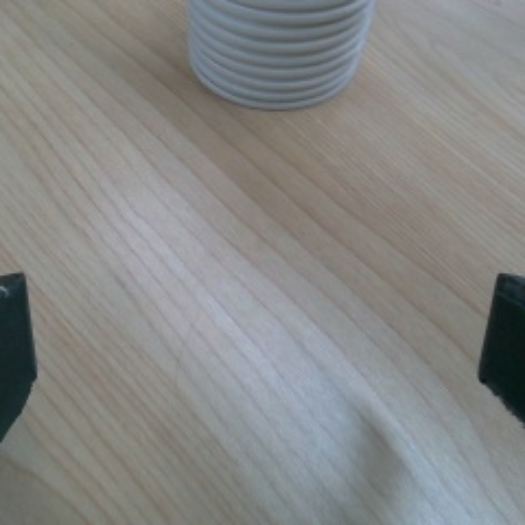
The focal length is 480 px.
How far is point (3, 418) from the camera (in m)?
0.079
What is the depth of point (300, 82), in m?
0.178
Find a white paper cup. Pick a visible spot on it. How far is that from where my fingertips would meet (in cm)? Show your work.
Where the fingertips would meet: at (251, 289), depth ≈ 11.2 cm
White paper cup: at (274, 49), depth ≈ 16.6 cm
Ahead = object depth - fingertip depth = 16.6 - 11.2 = 5.4 cm
Right of the fingertips ≈ 1.2 cm
Down from the fingertips ≈ -8.1 cm
Total distance = sqrt(ahead^2 + right^2 + down^2) = sqrt(5.4^2 + 1.2^2 + (-8.1)^2) = 9.8 cm
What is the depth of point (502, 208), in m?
0.164
